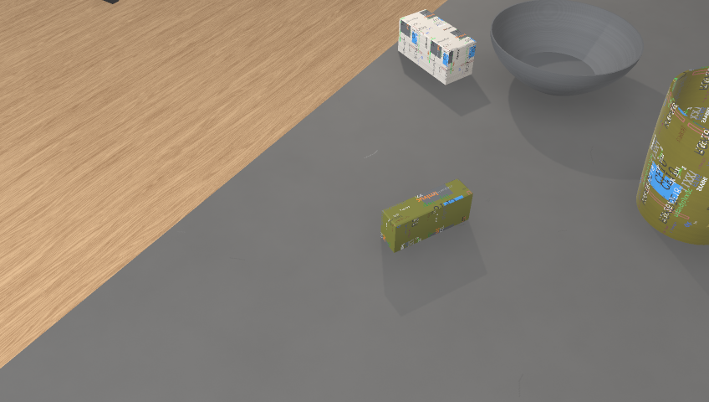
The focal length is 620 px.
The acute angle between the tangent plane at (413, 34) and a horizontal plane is 90°.
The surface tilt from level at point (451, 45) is 1°.
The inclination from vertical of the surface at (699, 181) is 4°.
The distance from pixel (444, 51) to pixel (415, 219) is 0.23 m.
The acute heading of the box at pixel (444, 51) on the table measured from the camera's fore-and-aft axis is 34°.
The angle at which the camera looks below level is 45°.
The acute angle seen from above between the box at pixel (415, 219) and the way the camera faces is 61°.
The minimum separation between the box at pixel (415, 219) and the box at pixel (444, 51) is 0.17 m.
